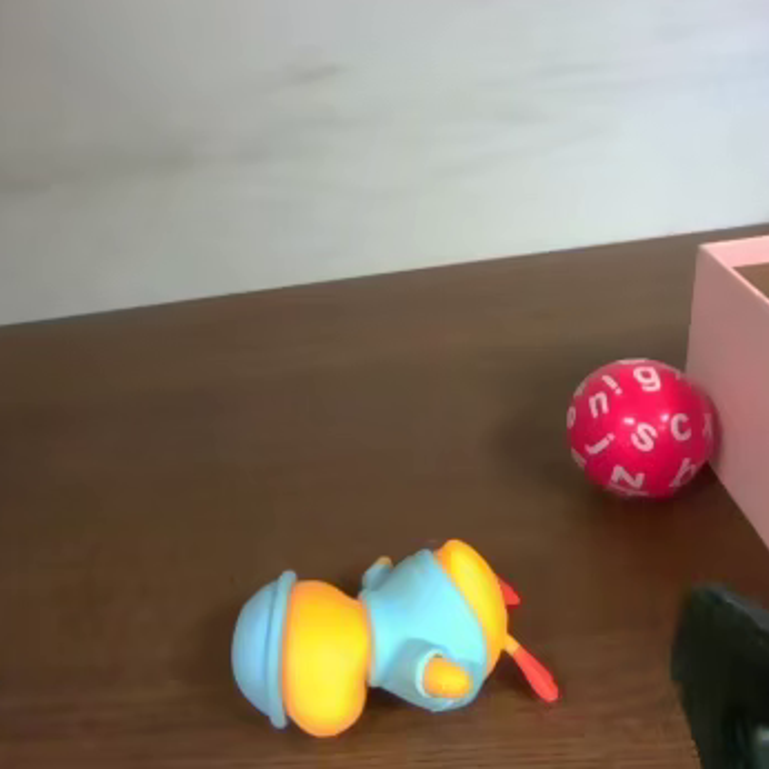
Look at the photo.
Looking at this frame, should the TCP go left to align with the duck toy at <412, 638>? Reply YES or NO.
NO.
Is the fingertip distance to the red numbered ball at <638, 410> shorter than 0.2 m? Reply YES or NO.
NO.
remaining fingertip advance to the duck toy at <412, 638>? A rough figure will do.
0.11 m.
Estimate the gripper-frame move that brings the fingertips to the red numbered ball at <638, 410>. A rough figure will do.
Right 0.13 m, down 0.08 m, forward 0.21 m.
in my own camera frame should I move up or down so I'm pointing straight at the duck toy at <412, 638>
Down.
